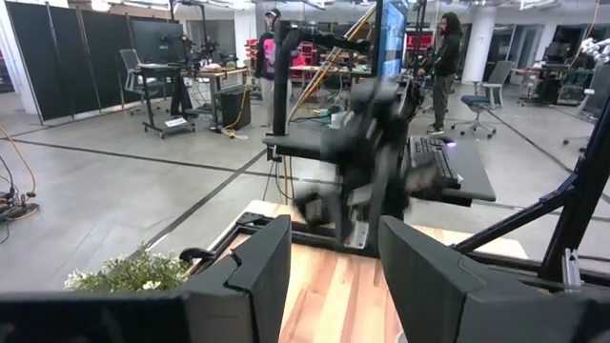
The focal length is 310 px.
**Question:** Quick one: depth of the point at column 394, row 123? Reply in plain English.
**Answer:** About 0.386 metres from the camera.

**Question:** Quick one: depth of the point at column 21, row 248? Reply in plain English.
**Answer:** About 2.109 metres from the camera.

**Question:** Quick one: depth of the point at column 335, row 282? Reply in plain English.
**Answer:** About 0.659 metres from the camera.

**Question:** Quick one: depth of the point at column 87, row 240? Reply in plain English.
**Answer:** About 2.203 metres from the camera.

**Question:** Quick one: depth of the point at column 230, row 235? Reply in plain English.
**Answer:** About 0.784 metres from the camera.

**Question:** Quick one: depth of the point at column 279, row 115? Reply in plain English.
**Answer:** About 1.049 metres from the camera.

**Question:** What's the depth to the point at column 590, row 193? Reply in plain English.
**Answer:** 0.574 metres or so.

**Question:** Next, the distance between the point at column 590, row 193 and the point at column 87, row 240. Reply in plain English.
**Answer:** Close to 2.712 metres.

